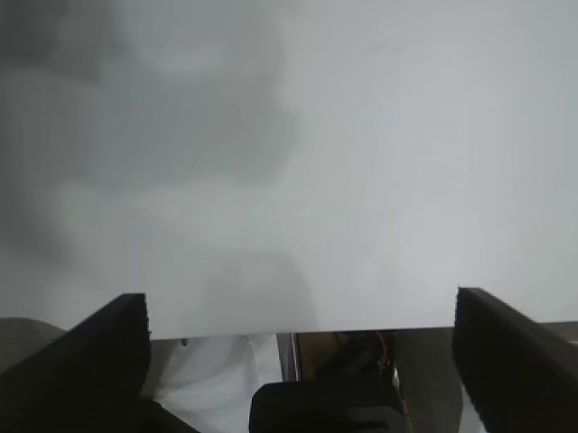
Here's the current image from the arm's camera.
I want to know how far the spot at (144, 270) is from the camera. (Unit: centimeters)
29.8
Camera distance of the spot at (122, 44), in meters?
0.252
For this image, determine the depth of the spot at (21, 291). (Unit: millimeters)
302
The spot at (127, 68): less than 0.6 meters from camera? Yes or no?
Yes.
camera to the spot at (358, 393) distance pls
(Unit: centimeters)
30.3
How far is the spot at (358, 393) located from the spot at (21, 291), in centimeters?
22.8
